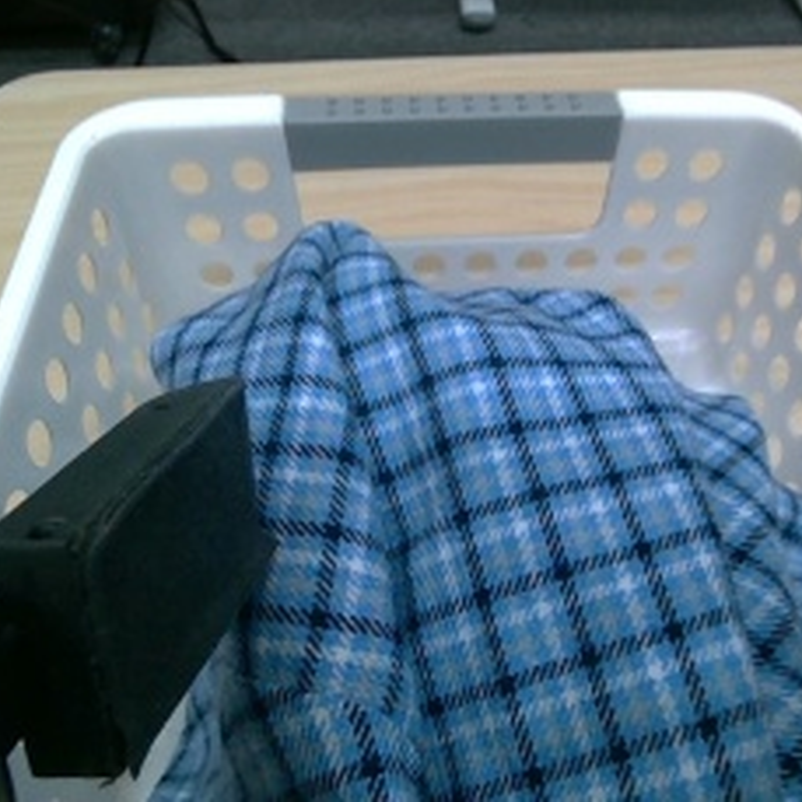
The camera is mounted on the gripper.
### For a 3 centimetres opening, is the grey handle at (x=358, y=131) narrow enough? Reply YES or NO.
YES.

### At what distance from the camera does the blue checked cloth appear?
I'd estimate 9.5 centimetres.

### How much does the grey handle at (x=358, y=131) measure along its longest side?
7.8 centimetres, roughly.

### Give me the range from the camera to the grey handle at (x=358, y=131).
The depth is 17.6 centimetres.

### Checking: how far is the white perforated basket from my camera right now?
20.7 centimetres from the camera.

